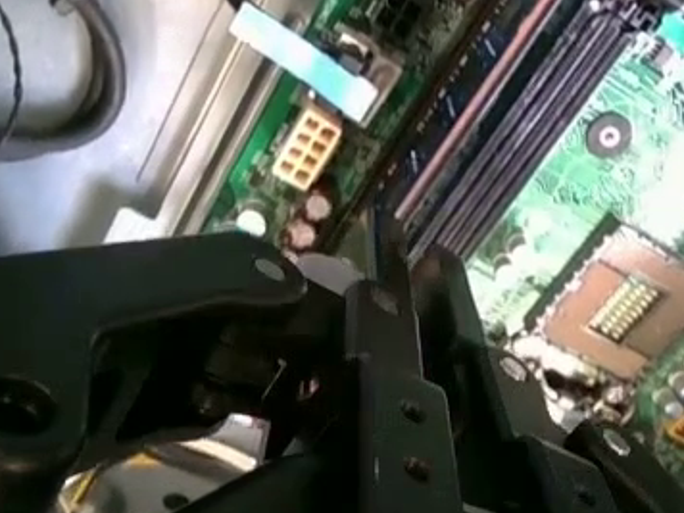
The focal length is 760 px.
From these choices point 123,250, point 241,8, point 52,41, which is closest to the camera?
point 123,250

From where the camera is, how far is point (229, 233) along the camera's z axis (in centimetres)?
11.4

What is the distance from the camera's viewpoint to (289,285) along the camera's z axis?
109 mm

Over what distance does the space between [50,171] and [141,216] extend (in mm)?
30

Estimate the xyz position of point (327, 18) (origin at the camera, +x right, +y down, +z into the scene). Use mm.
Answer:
(-3, -57, 184)

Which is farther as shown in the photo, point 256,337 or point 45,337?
point 256,337

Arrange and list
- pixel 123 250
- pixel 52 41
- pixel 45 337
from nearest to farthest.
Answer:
1. pixel 45 337
2. pixel 123 250
3. pixel 52 41

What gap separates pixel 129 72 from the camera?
8.13 inches

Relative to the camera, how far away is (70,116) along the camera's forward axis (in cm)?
21.2

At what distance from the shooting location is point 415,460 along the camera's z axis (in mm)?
82

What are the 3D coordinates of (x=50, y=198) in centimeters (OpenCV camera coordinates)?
(-8.4, -1.7, 22.4)

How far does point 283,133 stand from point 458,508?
135mm

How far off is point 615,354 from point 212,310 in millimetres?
165

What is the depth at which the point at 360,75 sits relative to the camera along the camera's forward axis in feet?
0.593

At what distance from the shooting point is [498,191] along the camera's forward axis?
198mm

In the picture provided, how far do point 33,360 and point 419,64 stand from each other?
0.449 ft

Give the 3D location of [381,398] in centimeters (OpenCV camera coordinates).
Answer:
(0.5, 1.7, 8.9)

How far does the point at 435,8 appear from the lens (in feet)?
0.592

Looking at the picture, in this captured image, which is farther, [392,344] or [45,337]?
[392,344]

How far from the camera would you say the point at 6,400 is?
70mm

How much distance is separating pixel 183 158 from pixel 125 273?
0.126 m

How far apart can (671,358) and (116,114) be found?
177 millimetres

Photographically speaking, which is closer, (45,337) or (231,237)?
(45,337)
